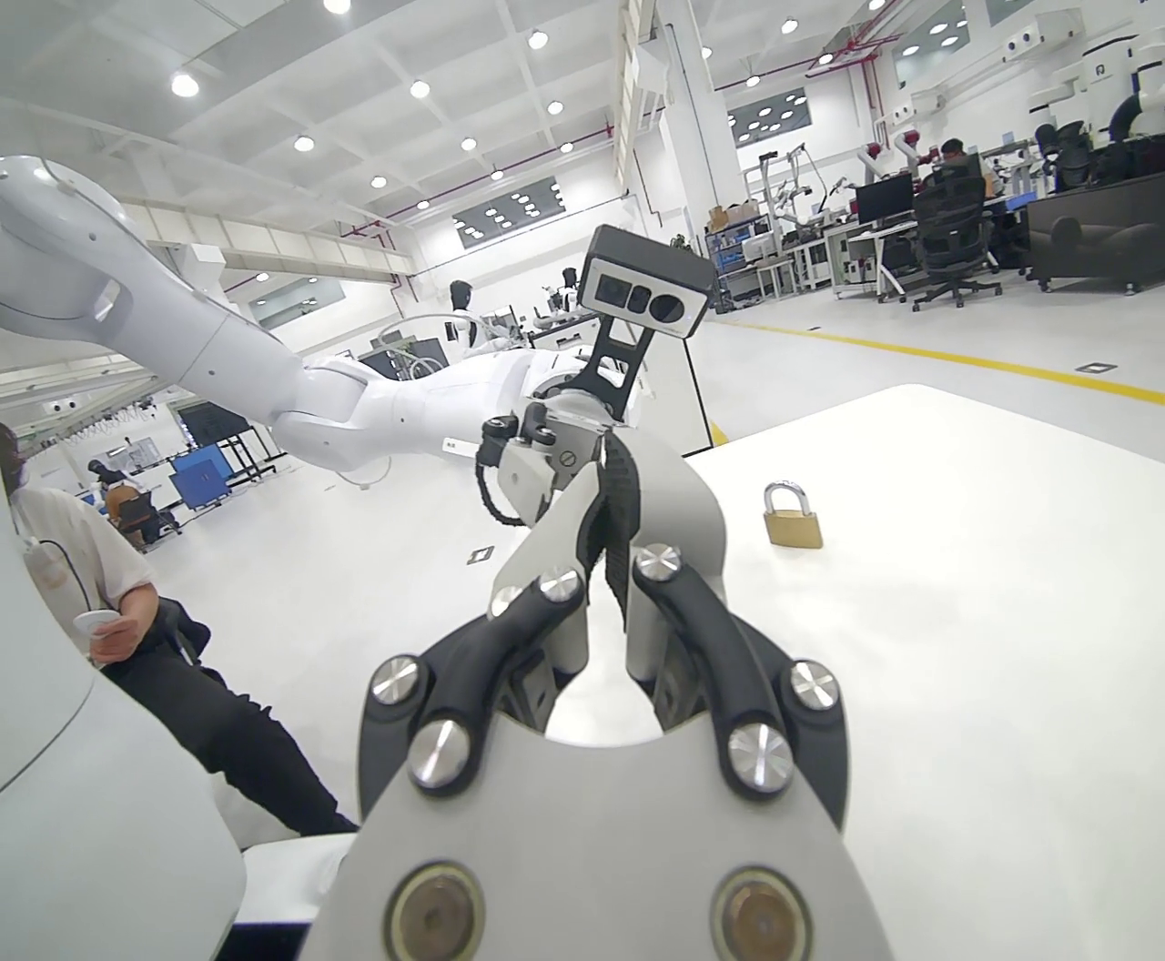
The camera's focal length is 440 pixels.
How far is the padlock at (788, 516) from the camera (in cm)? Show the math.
Physical size ≈ 4.1 cm
Edge pixels: (765, 523), (811, 511)
Size in the image = √((811 − 765)² + (523 − 511)²) = 48 px
Distance from the camera = focal length × physical size ÷ size in the image = 440 × 4.1 ÷ 48 = 37.6 cm
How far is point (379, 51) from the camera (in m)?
3.810
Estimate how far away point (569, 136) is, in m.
6.571
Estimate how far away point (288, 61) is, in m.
3.405
